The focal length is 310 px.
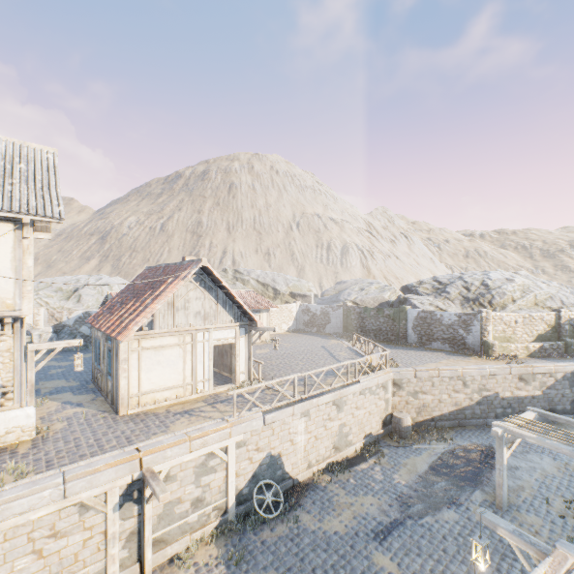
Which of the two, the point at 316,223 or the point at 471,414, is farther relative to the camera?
the point at 316,223

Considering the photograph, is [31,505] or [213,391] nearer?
[31,505]

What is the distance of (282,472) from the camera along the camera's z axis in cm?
1238

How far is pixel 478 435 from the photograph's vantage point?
16773 mm

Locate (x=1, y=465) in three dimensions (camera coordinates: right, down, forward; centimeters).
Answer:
(-781, 488, 871)

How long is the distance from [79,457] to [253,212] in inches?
2721

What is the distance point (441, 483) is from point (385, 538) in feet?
13.9

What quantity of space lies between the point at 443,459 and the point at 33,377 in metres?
17.1

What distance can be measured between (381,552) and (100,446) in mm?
9224

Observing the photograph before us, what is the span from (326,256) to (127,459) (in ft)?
184

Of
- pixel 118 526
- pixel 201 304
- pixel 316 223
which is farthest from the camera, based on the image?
pixel 316 223

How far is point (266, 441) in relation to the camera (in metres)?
11.9

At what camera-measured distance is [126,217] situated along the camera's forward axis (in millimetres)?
79124

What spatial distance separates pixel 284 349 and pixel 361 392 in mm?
9128

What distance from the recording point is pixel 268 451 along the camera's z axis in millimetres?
11948

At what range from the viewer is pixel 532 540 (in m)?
6.20

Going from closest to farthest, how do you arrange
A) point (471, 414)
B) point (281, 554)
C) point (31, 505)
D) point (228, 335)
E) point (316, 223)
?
point (31, 505) < point (281, 554) < point (228, 335) < point (471, 414) < point (316, 223)

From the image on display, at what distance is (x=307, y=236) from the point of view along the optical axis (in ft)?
226

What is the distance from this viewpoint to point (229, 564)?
9.16m

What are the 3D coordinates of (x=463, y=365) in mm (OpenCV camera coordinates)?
(10914, 4850, 18868)

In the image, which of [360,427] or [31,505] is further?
[360,427]

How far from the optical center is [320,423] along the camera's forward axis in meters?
13.8

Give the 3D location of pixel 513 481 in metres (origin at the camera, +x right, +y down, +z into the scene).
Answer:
(9.51, 8.16, 12.75)
